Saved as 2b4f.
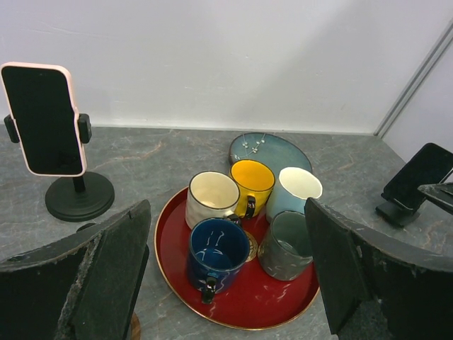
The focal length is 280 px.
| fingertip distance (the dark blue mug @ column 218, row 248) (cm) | 32.8 |
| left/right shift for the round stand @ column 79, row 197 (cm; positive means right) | -26.3 |
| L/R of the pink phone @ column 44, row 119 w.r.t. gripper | left |
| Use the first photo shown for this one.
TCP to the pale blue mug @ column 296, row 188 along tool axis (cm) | 21.3 |
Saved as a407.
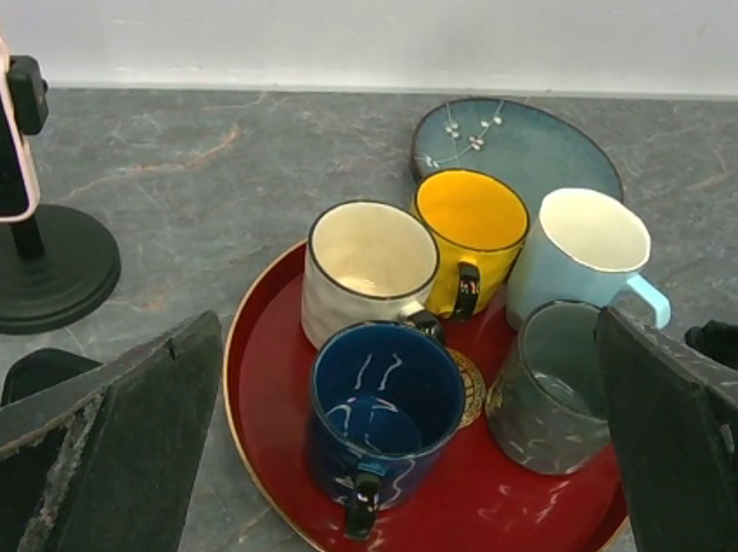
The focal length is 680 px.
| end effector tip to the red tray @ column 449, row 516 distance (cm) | 31.6 |
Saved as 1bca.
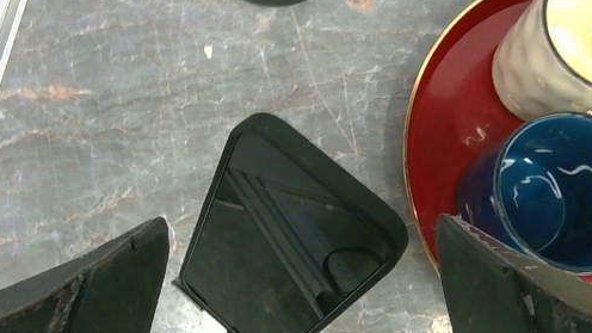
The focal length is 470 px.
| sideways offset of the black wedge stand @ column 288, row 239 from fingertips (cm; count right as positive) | -0.5 |
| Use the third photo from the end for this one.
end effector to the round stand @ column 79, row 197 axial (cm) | 19.3 |
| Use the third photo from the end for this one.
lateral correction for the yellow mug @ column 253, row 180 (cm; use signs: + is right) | +4.8 |
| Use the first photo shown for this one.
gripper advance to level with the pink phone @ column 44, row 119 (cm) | 19.3 |
